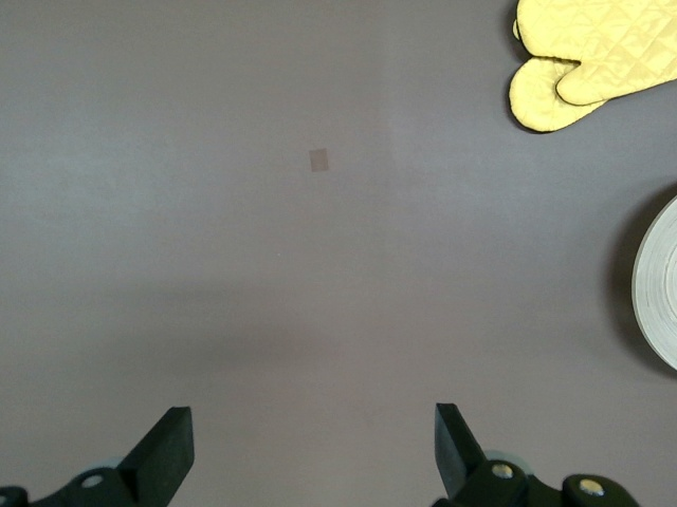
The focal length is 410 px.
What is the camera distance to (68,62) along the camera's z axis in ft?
1.836

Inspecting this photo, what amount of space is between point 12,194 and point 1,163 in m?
0.046

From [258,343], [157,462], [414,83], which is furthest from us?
[258,343]

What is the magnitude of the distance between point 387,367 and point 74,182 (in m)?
0.519

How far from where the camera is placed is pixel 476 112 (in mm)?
554

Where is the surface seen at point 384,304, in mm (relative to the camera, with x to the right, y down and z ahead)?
(61, 66, 583)

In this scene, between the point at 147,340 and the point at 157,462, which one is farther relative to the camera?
the point at 147,340

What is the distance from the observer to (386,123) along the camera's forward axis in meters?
0.558

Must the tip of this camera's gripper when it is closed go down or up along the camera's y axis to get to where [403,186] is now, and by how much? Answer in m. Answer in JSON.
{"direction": "up", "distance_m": 0.161}

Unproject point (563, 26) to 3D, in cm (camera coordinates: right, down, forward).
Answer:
(28.0, -29.3, 51.3)

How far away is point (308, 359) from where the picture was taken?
0.593 m

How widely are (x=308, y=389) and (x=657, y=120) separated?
0.608 meters

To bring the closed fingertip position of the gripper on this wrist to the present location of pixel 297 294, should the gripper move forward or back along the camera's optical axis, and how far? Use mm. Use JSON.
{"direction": "forward", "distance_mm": 420}

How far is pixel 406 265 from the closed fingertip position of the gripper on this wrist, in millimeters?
428

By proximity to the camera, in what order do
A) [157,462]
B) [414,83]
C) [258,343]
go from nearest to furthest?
1. [157,462]
2. [414,83]
3. [258,343]

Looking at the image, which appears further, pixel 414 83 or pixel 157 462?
pixel 414 83

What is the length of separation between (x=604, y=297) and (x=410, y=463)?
36.8cm

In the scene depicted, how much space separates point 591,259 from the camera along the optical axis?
569mm

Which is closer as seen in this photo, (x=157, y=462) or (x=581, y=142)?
(x=157, y=462)

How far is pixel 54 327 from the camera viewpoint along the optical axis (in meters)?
0.599

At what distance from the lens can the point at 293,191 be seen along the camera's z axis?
57.0cm

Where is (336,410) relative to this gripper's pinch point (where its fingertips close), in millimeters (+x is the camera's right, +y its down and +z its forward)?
(3, 161, 436)

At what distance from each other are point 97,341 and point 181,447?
1.818 feet

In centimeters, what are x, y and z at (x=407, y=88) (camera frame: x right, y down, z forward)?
(8.9, -23.1, 55.3)

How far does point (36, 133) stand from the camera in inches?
22.46

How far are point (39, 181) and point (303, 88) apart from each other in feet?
1.302

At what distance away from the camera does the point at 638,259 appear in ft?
1.716
